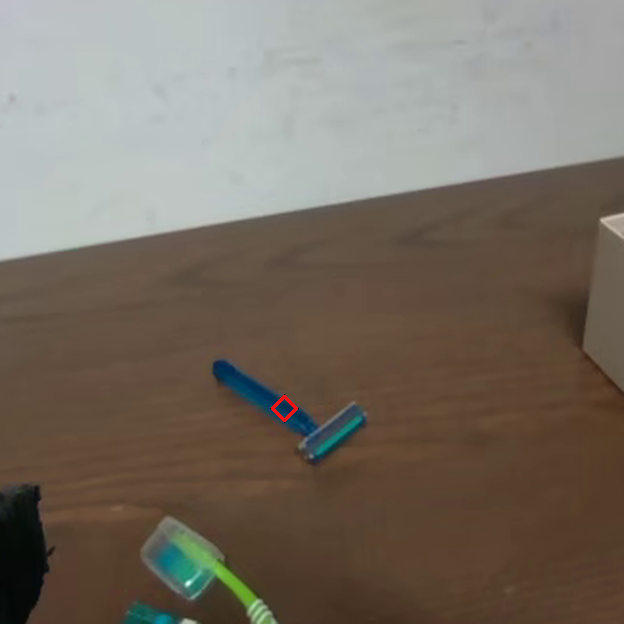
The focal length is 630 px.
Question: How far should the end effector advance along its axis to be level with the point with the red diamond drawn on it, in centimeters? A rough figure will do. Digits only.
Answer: 22

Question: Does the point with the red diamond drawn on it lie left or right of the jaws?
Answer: left

